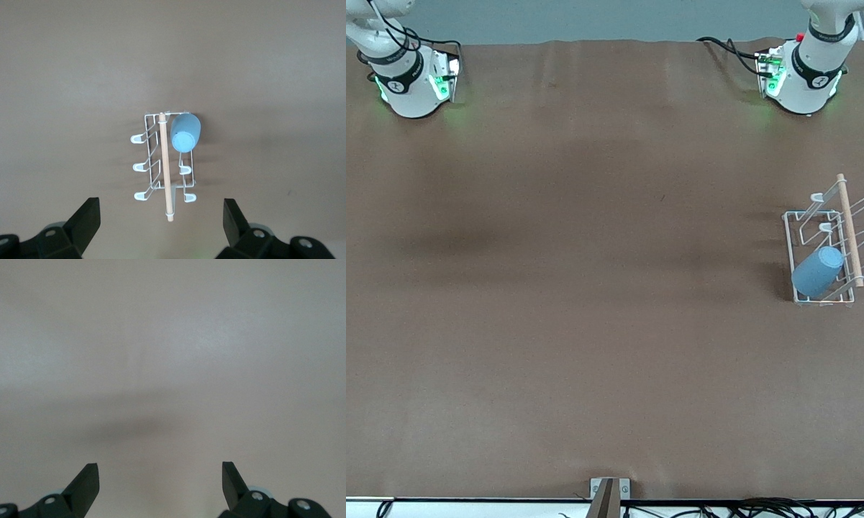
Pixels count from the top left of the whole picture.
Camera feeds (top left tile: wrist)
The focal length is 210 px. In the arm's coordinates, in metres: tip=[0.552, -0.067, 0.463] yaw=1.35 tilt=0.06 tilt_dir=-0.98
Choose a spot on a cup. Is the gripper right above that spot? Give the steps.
Cup: pixel (185, 134)
Going straight down, the gripper lands at: (175, 141)
Offset right in the image ~ 0.022 m
Offset up in the image ~ 0.016 m
Image right, in the arm's axes = (cos(yaw), sin(yaw)) = (cos(1.35), sin(1.35)) = (0.219, 0.976)
Image up, in the arm's axes = (-sin(yaw), cos(yaw)) = (-0.976, 0.219)
Move = offset right * image right + offset up * image up = 0.022 * (0.219, 0.976) + 0.016 * (-0.976, 0.219) = (-0.011, 0.025) m
Goal = tip + move = (0.552, -0.067) + (-0.011, 0.025) = (0.541, -0.042) m
Length of the move = sqrt((-0.011)**2 + 0.025**2) = 0.027 m
Lined up (within 0.02 m)? 0.027 >= 0.02, so no
